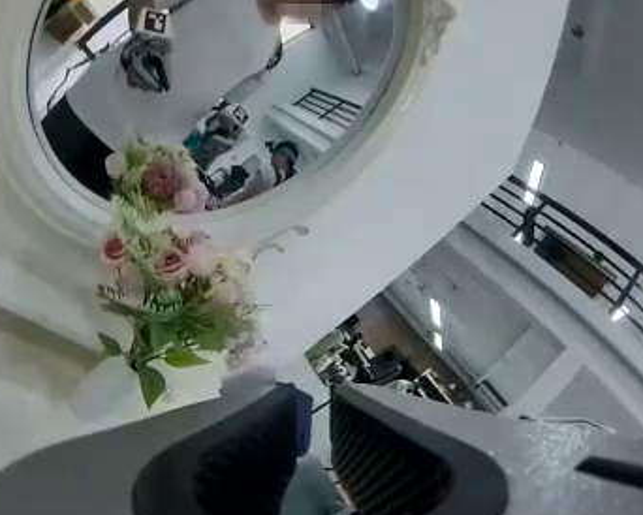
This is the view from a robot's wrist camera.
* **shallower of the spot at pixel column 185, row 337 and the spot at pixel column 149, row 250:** the spot at pixel column 149, row 250
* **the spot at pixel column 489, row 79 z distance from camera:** 23 inches
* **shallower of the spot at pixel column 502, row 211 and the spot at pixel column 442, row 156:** the spot at pixel column 442, row 156
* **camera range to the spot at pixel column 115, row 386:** 11 inches
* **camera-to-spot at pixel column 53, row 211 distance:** 11 inches
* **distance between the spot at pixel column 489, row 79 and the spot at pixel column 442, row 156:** 9 inches
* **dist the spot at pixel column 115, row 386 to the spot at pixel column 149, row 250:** 8 inches
